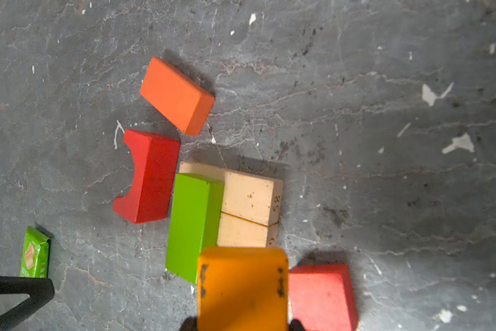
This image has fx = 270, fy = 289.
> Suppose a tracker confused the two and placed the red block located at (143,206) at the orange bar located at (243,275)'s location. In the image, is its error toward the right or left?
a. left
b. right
b.
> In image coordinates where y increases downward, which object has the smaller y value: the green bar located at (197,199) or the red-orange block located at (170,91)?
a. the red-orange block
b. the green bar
a.
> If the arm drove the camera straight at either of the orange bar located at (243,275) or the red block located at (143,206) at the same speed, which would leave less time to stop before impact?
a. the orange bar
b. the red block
a.
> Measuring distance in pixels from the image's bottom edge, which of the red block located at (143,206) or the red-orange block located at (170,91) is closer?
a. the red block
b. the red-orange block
a.
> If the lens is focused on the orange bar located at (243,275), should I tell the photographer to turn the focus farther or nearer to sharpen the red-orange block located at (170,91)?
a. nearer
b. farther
b.
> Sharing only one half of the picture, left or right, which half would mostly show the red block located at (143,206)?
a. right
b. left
b.
